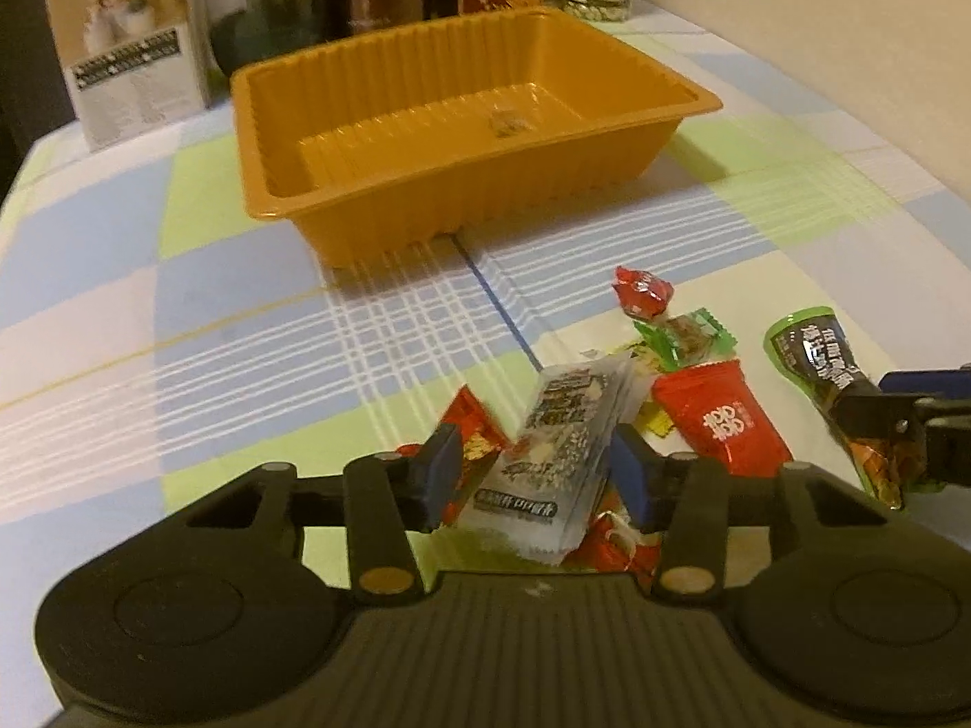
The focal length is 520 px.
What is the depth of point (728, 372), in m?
0.203
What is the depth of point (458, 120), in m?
0.371
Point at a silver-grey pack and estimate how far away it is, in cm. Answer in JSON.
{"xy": [562, 445], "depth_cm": 16.4}
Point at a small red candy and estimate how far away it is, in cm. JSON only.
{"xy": [641, 293], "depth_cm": 24.3}
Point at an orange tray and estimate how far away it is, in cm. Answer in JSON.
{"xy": [387, 98], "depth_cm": 36.4}
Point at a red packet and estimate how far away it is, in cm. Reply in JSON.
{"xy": [720, 423], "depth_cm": 18.2}
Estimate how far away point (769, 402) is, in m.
0.218
